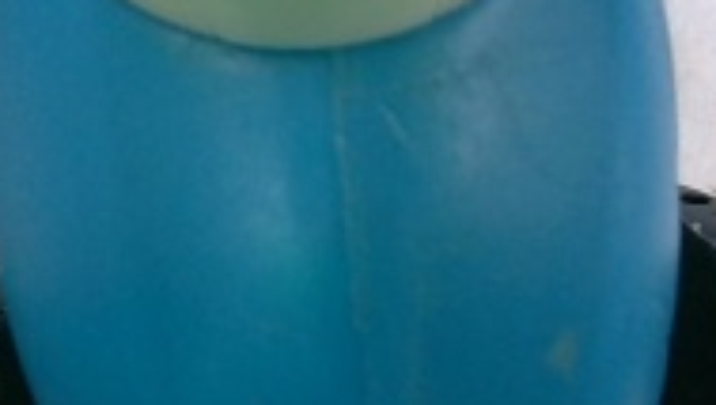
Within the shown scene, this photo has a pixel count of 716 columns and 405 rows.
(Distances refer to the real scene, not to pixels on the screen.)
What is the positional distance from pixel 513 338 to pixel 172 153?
0.024 m

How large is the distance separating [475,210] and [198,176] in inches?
0.66

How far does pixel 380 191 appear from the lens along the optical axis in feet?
0.161

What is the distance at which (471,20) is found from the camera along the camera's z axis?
0.048 m

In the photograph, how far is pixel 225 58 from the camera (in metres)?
0.047

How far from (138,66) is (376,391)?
0.025 metres

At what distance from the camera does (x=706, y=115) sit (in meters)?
0.238

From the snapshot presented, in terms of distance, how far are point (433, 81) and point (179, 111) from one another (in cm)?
1.5

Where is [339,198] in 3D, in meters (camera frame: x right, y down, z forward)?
(-0.001, 0.000, 0.049)

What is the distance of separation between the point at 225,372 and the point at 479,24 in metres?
0.026

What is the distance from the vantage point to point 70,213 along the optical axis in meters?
0.051

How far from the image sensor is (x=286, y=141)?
0.048 m

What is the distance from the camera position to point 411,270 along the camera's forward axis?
0.166ft

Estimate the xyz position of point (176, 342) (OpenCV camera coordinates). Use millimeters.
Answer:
(-12, 9, 51)

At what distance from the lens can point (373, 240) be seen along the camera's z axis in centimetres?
5.0

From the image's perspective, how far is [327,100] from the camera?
0.047 m

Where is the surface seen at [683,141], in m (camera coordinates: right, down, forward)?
(0.088, -0.017, 0.235)
